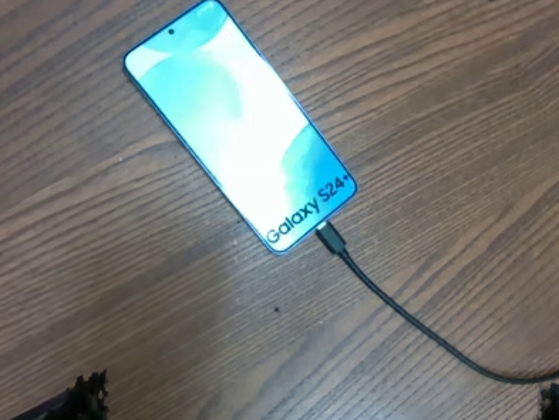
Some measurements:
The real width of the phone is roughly 7.6 centimetres.
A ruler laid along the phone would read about 15.7 centimetres.
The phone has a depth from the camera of 29.3 centimetres.
